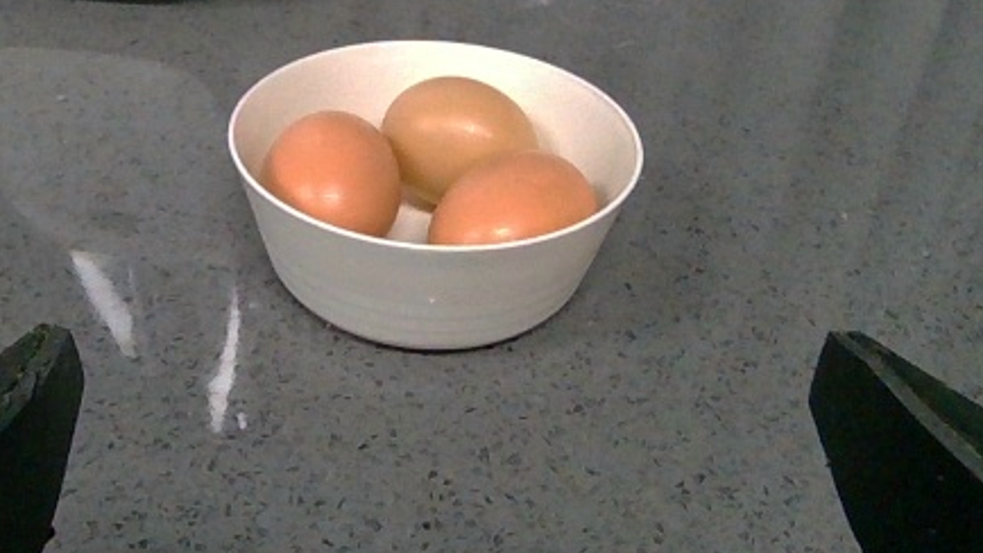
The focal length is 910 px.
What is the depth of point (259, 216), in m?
0.25
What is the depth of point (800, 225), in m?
0.31
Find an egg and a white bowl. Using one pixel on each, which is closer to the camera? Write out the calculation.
Egg: pixel (327, 164), depth ≈ 25.9 cm
White bowl: pixel (392, 288), depth ≈ 22.7 cm
Comparison: 22.7 < 25.9
Closer to the camera: white bowl
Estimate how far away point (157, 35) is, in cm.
43.1
